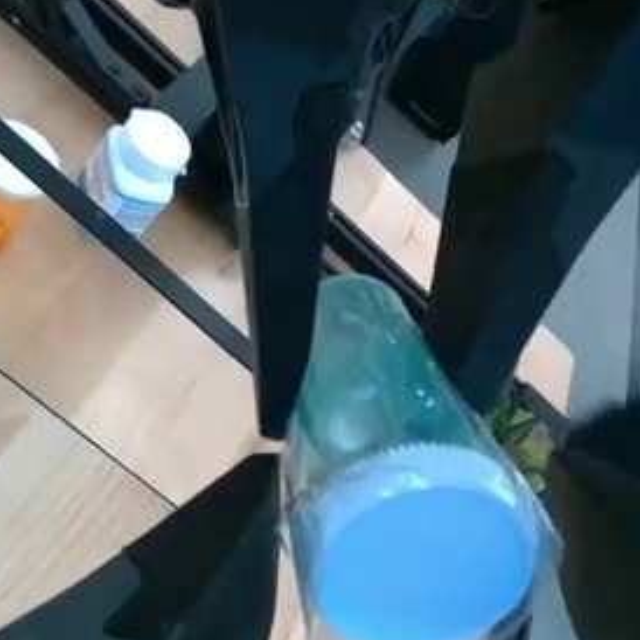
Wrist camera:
If the camera were focused on the light blue cap @ (426, 531), would switching to the white bottle cap @ (150, 136) mean focusing nearer? no
In a horizontally mirrored copy of this shot, the light blue cap @ (426, 531) sits on which side of the white bottle cap @ (150, 136), right or left? left
If you tore the picture into two strips with a vertical tear separating the white bottle cap @ (150, 136) from the light blue cap @ (426, 531), which strip would the white bottle cap @ (150, 136) be on, the right or left strip? left
